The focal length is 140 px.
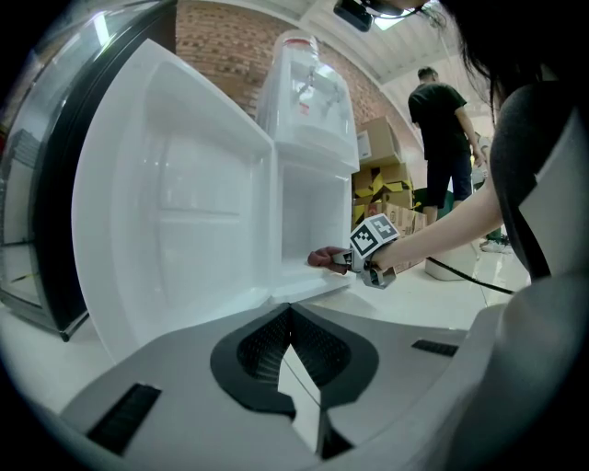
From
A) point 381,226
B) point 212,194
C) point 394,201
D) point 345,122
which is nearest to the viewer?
point 212,194

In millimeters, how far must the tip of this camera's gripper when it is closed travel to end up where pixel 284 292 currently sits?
235

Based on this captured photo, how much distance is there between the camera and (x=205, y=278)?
0.605 feet

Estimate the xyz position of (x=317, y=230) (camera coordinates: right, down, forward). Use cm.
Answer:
(9.3, -1.7, 56.4)

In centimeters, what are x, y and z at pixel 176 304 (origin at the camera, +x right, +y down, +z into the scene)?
(-15.5, 9.1, 13.8)

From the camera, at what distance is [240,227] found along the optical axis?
0.826 feet

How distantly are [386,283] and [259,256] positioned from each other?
30.1 centimetres

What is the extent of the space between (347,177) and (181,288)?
52.3 cm

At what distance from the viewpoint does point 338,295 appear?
0.404 m

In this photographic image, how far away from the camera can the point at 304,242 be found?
0.581 meters

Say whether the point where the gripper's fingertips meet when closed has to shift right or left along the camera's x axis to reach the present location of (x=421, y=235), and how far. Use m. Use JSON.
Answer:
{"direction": "right", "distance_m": 0.235}

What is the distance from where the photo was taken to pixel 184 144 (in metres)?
0.132

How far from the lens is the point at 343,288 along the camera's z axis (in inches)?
17.79

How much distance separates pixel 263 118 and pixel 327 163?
0.720 ft

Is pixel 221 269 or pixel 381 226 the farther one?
pixel 381 226

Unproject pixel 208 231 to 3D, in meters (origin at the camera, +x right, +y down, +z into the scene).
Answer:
(-0.129, -0.005, 0.189)

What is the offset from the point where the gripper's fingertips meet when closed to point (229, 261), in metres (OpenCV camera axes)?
(-0.122, -0.005, 0.120)

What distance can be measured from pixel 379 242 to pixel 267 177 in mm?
267

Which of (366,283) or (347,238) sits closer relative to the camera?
(366,283)

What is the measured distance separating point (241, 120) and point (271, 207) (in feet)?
0.562

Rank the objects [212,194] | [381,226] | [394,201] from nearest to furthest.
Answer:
1. [212,194]
2. [381,226]
3. [394,201]

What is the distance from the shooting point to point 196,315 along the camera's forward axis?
163 millimetres

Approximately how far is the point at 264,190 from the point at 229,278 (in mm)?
185

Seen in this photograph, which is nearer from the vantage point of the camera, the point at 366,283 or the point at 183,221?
the point at 183,221

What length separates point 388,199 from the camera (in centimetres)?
62.5

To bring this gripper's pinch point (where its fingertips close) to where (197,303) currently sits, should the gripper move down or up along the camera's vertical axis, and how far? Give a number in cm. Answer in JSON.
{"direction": "down", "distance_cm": 4.8}

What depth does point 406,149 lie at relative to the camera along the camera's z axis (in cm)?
182.5
